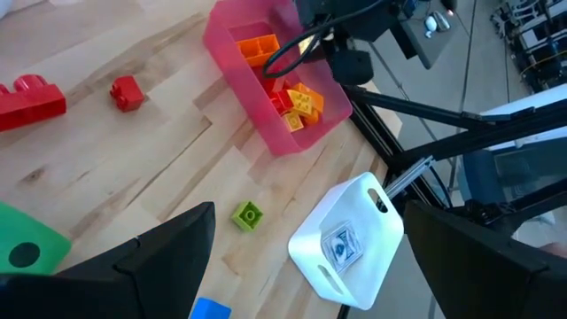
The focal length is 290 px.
<question>please estimate depth for the green die near (21, 252)
(Unit: mm)</question>
<answer>206 millimetres</answer>
<question>how much deeper in the frame is the surface at (122, 66) than the surface at (56, 82)
(Unit: mm)</question>
<answer>51 millimetres</answer>
<question>Less than 800 millimetres between the lens and the surface at (221, 118)?</question>
<answer>yes</answer>
<question>Please give distance of the green die near (21, 252) from the surface at (221, 118). (Unit: mm)</question>
<answer>283 millimetres</answer>
<question>Can you see whether the surface at (394, 167) or the surface at (291, 236) is farther from the camera?</question>
<answer>the surface at (394, 167)</answer>
<question>Determine whether the surface at (509, 73) is positioned at a distance of less than 3000 millimetres from the camera.</question>
<answer>no</answer>
